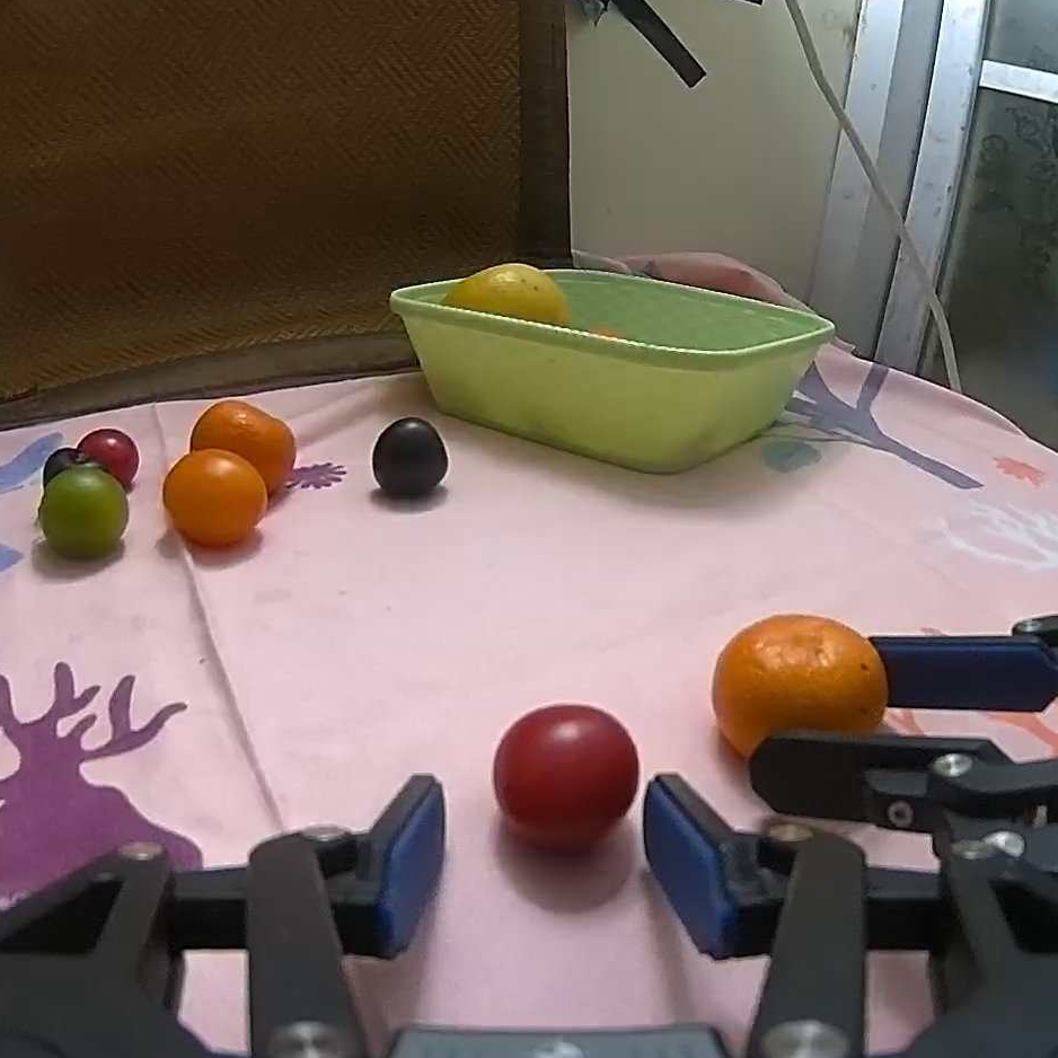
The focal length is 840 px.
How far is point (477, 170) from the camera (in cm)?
44.9
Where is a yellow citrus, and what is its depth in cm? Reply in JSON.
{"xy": [509, 293], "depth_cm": 35.3}
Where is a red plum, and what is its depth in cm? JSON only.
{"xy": [565, 775], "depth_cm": 14.7}
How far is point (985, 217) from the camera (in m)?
0.54
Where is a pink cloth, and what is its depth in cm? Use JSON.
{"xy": [424, 615], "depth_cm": 23.2}
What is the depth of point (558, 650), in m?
0.23
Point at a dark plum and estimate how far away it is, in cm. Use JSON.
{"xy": [410, 460], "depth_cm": 28.5}
